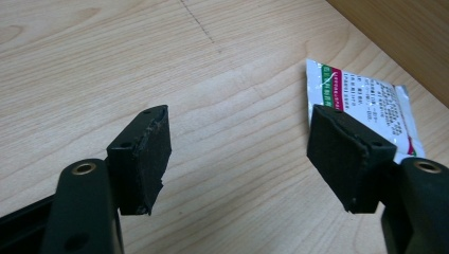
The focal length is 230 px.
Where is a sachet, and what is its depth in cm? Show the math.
Location: (365, 97)
Edges: (308, 97), (417, 128)
Apparent size = √((417 - 308)² + (128 - 97)²) = 113 px
Actual size ≈ 7.6 cm
Depth = focal length × actual size / apparent size = 230 × 7.6 / 113 = 15.5 cm
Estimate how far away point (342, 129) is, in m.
0.081
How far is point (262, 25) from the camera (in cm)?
18.5
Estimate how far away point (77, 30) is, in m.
0.158
